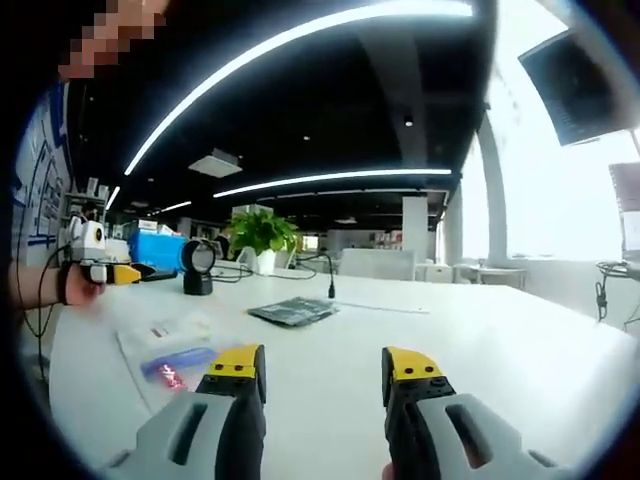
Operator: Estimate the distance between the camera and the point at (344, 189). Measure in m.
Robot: 4.94m
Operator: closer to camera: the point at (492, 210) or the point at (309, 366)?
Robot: the point at (309, 366)
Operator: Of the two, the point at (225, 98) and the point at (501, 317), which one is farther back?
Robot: the point at (225, 98)
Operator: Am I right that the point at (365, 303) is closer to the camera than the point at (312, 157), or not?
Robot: yes
